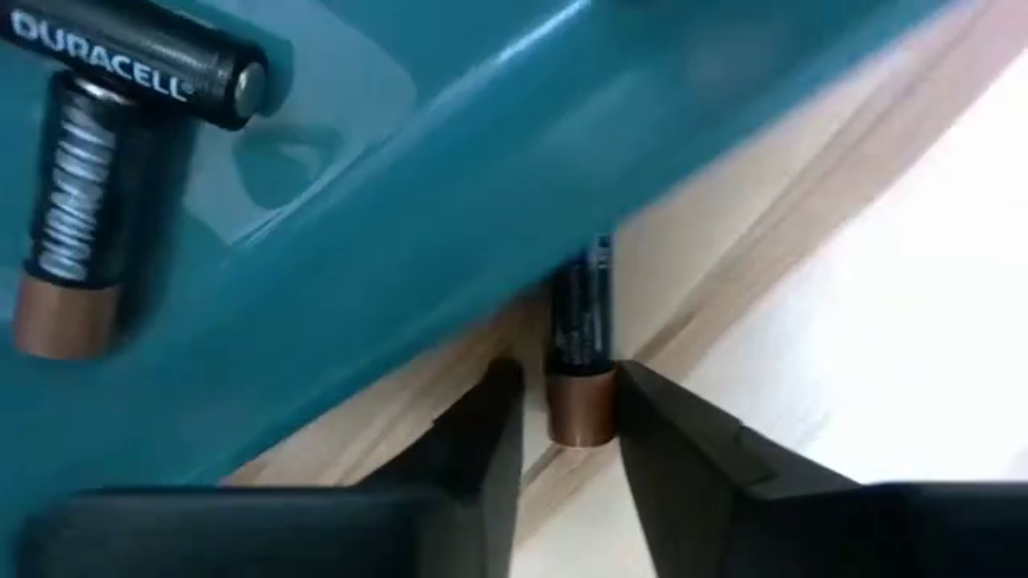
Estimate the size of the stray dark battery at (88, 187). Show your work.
Physical span ≈ 4.9 cm
Opposite edges: (60, 358), (105, 87)
Span in the image = √((105 - 60)² + (358 - 87)²) = 275 px
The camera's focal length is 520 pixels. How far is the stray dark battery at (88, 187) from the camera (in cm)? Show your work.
Depth = focal length · physical span / span in the image = 520 · 4.9 / 275 = 9.3 cm
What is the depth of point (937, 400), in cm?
11.4
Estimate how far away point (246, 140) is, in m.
0.10
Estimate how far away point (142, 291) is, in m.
0.10
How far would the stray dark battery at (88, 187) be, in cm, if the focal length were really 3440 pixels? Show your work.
Depth = focal length · physical span / span in the image = 3440 · 4.9 / 275 = 61.3 cm
